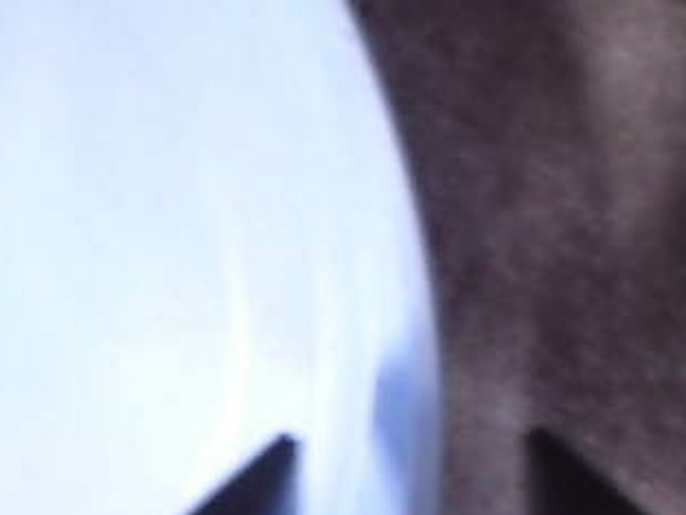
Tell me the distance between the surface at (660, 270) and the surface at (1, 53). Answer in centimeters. 10.1 centimeters
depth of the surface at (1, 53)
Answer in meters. 0.152 meters
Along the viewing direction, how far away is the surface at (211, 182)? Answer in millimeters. 137 millimeters
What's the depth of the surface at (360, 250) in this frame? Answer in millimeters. 129 millimeters
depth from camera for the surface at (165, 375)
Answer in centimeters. 14.8 centimeters
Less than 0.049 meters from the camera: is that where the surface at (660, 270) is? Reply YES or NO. NO
